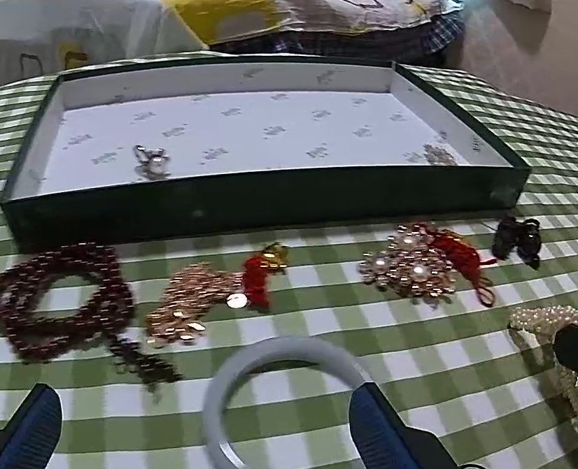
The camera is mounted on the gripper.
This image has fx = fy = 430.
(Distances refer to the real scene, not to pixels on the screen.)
Kindly provide the distance between the spot at pixel [88, 120] and the spot at pixel [103, 443].
Answer: The 3D distance between the spot at pixel [88, 120] and the spot at pixel [103, 443] comes to 28.3 centimeters.
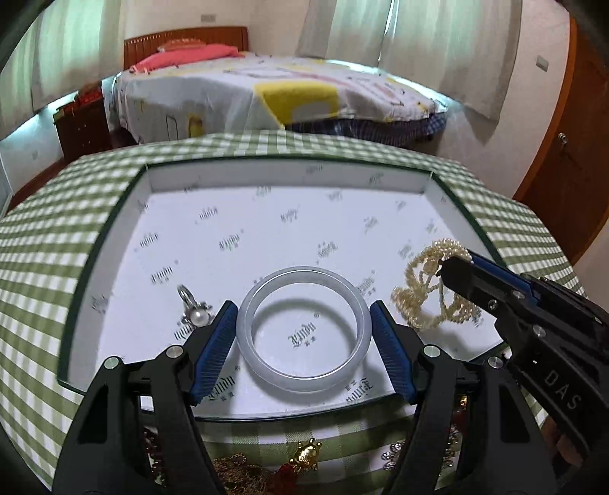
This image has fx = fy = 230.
Kindly provide the distance between the spot at pixel [229, 96] and the spot at pixel [172, 203].
Answer: The 3D distance between the spot at pixel [229, 96] and the spot at pixel [172, 203] comes to 29.7 centimeters.
